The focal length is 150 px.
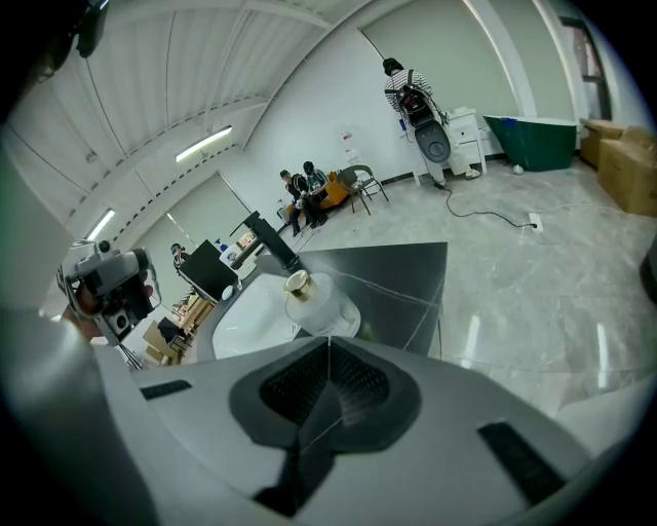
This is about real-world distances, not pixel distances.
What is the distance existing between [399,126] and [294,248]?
8.753 ft

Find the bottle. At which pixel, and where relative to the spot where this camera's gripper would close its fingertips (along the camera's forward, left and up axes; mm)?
(313,306), offset (41, 8, 8)

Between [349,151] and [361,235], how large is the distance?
1529 millimetres

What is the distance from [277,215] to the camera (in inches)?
173.65

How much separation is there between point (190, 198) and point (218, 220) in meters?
0.92

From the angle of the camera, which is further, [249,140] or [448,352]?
[249,140]

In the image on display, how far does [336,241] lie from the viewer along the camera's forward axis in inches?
82.12

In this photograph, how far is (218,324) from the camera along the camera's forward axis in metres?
0.47

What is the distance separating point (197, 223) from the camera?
123.23 inches

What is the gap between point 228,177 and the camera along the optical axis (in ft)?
11.18

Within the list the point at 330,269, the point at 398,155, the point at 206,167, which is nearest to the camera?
the point at 330,269

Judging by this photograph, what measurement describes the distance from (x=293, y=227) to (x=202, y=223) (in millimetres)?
2427

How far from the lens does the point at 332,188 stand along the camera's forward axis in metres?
2.68

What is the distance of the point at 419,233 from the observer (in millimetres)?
1287

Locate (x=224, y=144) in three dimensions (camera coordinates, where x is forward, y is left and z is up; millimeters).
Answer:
(2866, 2596, 2900)

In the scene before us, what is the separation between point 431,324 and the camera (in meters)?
0.14

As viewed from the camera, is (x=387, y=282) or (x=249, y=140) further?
(x=249, y=140)

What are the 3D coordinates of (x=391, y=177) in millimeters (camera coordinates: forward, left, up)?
(2418, -1104, 1471)
